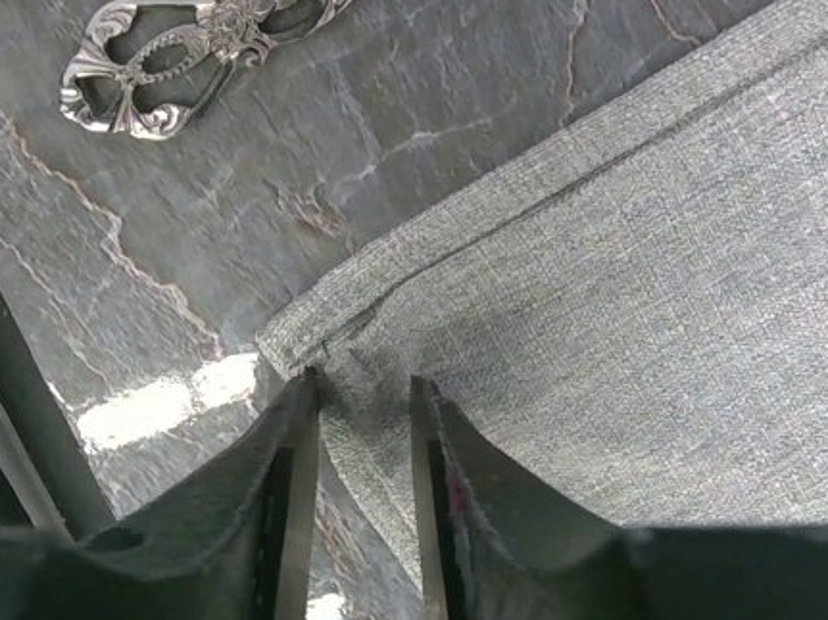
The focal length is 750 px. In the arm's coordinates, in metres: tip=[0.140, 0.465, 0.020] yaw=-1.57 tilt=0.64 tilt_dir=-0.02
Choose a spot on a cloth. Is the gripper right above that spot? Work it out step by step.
Cloth: pixel (711, 308)
Where the gripper would land: (363, 385)
Gap right in the picture ≈ 0.070 m
Gap up in the picture ≈ 0.016 m
Picture right, in the arm's axes = (cos(yaw), sin(yaw)) = (cos(-1.57), sin(-1.57)) = (0.001, -1.000)
Picture up, in the arm's axes = (-sin(yaw), cos(yaw)) = (1.000, 0.001)
Move = gap right · picture right + gap up · picture up = 0.070 · (0.001, -1.000) + 0.016 · (1.000, 0.001) = (0.016, -0.070) m
New position = tip + move = (0.140, 0.465) + (0.016, -0.070) = (0.156, 0.395) m
Length of the move = √(0.016² + (-0.070)²) = 0.072 m
Lined up (within 0.02 m)? 0.072 ≥ 0.02, so no
